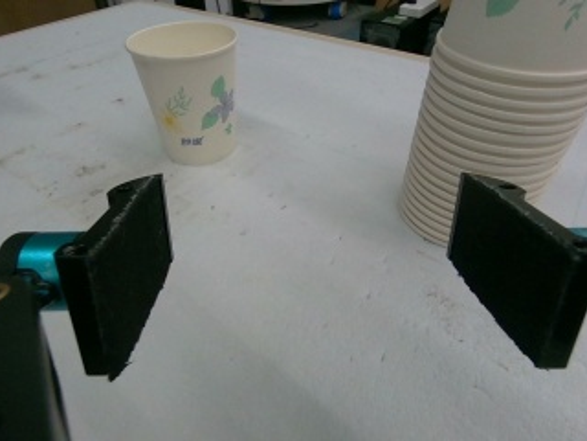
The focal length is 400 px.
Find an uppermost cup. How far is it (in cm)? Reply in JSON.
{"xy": [529, 35], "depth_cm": 14.7}
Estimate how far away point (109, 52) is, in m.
0.474
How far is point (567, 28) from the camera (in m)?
0.142
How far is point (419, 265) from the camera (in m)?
0.211
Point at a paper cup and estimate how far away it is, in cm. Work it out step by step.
Position in the image: (197, 135)
Opposite edges: (145, 93), (233, 93)
Span in pixels = 233 - 145 = 88 px
Physical span ~ 5.6 cm
Depth = focal length * physical span / span in pixels = 400 * 5.6 / 88 = 25.5 cm
